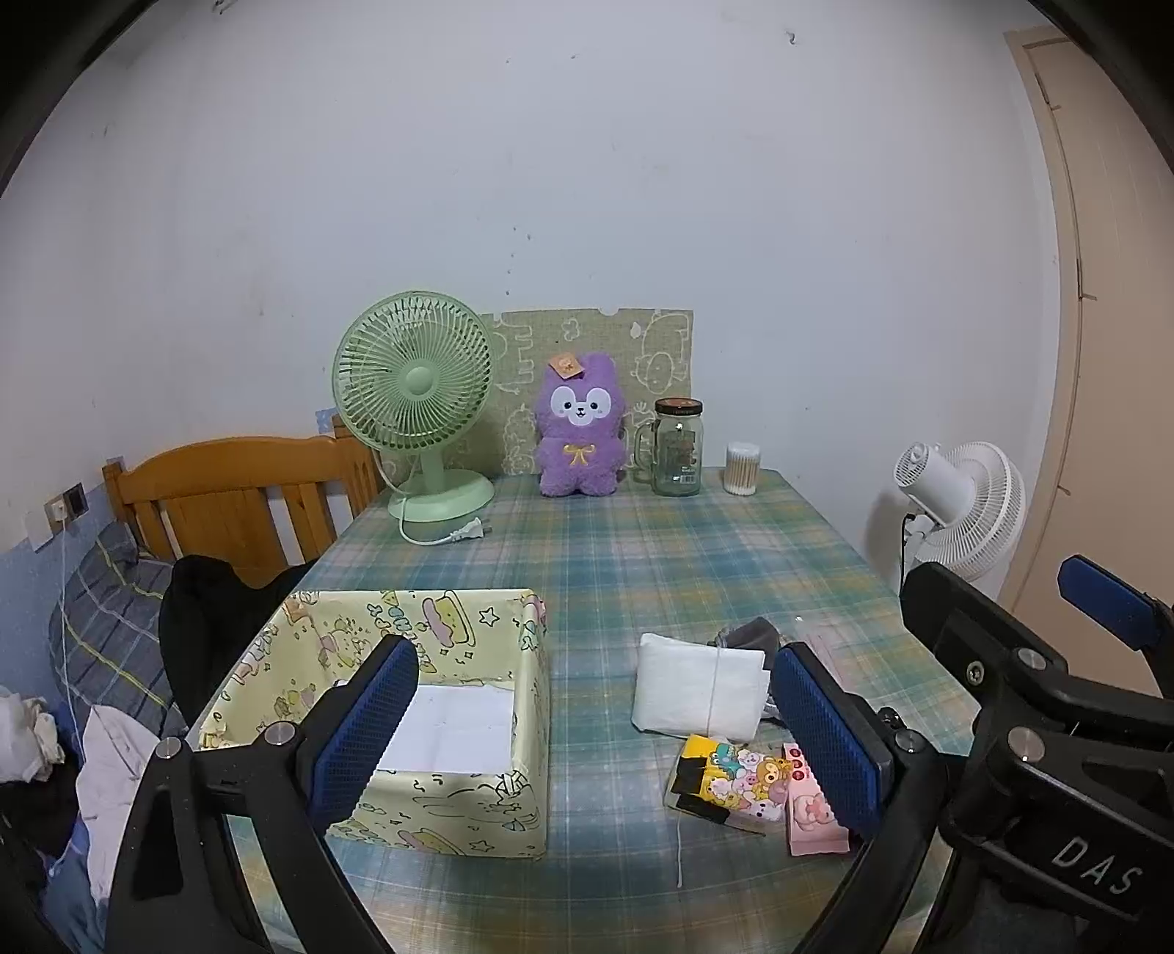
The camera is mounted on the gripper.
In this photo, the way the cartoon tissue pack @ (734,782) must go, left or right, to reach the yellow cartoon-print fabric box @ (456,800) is left.
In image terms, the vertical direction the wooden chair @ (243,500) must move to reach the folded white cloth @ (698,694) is down.
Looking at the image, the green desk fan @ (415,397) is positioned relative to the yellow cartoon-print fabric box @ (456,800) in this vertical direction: up.
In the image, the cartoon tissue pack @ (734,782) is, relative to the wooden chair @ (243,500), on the right.
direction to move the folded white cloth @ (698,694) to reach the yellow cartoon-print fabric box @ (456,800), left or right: left
